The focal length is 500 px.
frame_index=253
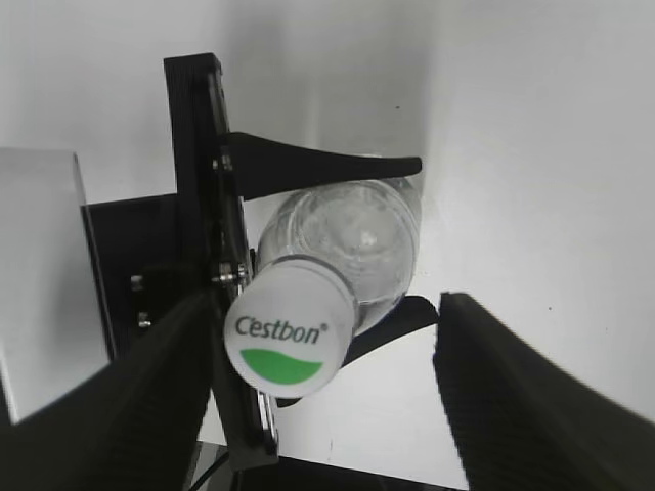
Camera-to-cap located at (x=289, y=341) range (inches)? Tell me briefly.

I'd say 4.7 in.

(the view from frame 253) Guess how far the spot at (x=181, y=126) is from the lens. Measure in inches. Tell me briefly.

It's about 6.9 in away.

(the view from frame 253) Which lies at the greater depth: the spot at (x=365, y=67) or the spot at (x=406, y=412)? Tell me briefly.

Looks like the spot at (x=406, y=412).

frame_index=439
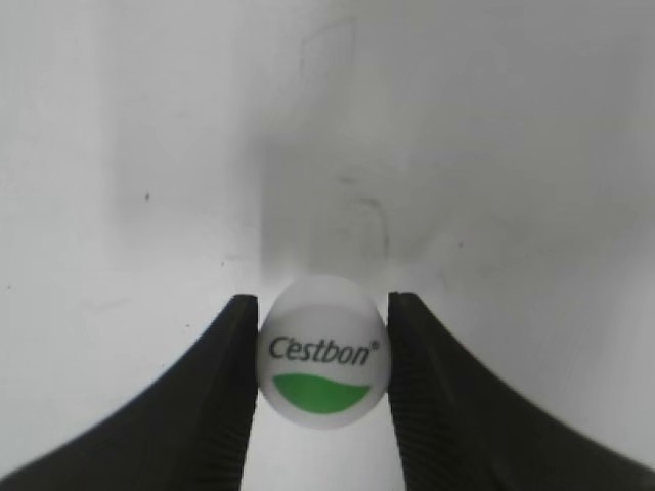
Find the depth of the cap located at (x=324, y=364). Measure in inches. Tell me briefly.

Maybe 4.3 in.

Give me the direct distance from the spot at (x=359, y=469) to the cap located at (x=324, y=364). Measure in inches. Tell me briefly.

Around 2.5 in, point to point.

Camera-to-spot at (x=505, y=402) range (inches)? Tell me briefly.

Maybe 2.9 in.

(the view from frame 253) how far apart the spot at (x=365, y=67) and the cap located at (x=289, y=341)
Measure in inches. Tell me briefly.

roughly 7.4 in

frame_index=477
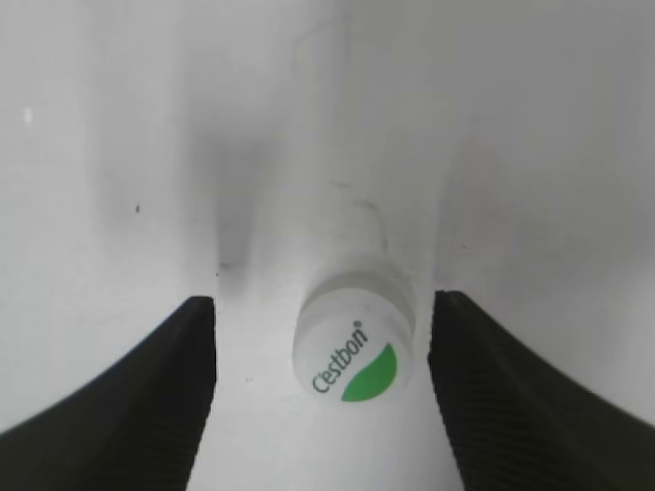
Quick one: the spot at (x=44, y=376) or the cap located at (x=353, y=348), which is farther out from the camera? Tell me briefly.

It would be the spot at (x=44, y=376).

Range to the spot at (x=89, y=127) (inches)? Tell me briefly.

Maybe 4.6 in.

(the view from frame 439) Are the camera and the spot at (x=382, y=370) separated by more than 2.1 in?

yes

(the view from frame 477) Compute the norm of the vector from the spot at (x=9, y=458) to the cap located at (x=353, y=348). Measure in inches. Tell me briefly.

About 2.9 in apart.

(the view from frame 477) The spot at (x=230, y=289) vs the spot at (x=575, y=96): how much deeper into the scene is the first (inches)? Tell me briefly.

0.9 in more distance.

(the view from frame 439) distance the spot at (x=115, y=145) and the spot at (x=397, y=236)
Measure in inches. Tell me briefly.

About 2.9 in apart.

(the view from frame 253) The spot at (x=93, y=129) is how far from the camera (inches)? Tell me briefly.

Approximately 12.1 in.

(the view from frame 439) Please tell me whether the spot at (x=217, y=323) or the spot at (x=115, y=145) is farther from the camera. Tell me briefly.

I'd go with the spot at (x=115, y=145).

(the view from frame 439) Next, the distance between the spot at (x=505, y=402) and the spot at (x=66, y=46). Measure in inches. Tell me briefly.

Looks like 4.5 in.

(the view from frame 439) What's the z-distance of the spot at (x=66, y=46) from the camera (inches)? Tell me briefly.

The spot at (x=66, y=46) sits about 4.5 in away.

